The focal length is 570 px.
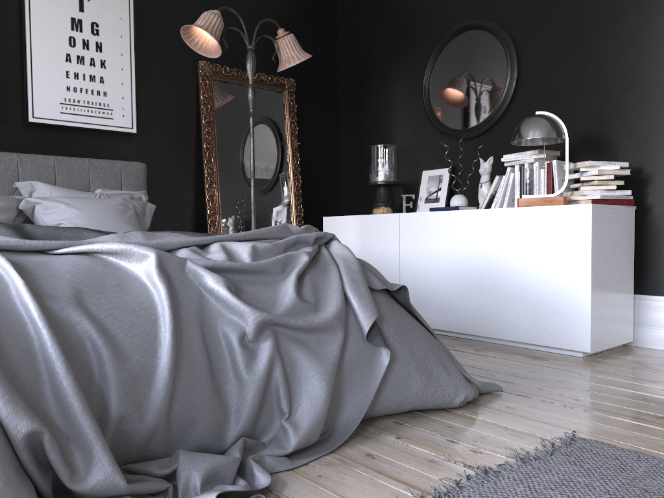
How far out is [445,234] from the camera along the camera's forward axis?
13.2 ft

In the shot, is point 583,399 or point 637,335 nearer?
point 583,399

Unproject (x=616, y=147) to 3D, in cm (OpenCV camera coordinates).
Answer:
(185, -73, 373)

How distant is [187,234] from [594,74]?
291 centimetres

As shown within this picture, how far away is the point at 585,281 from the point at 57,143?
3658 millimetres

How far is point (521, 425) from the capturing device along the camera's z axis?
2.16 metres

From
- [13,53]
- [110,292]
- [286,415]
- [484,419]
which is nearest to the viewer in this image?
[110,292]

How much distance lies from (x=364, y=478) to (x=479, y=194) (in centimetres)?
286

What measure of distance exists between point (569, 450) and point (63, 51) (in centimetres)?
409

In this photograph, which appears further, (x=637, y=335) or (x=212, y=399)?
(x=637, y=335)

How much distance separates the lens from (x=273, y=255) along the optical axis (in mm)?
2300

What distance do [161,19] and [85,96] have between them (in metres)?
0.94

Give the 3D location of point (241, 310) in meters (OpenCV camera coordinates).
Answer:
(-0.30, 0.17, 1.90)

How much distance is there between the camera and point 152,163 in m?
4.61

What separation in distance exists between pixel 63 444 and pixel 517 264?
9.34 ft

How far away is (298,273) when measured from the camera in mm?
2144

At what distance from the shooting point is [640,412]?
2303 millimetres

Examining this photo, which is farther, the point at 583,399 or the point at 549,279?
the point at 549,279

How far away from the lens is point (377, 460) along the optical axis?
6.05 feet

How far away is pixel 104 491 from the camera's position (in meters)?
1.40

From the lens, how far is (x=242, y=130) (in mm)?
5041

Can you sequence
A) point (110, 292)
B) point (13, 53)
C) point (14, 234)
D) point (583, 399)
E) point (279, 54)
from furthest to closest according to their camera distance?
point (279, 54) > point (13, 53) > point (583, 399) > point (14, 234) > point (110, 292)

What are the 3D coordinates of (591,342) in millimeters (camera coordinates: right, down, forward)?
(1460, 460, 3241)
